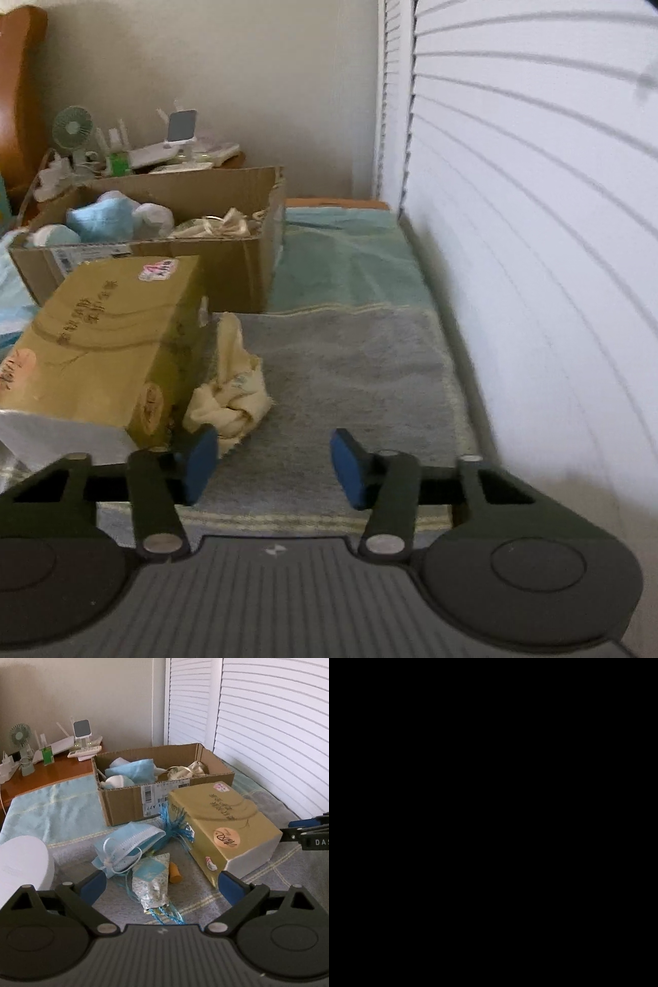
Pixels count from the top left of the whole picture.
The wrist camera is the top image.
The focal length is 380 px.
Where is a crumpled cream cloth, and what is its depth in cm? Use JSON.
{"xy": [233, 400], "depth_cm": 18.9}
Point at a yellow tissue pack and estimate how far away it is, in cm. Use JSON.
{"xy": [101, 354], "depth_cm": 16.3}
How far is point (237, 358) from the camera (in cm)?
19.9
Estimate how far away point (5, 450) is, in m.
0.19
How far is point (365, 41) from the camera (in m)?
0.63
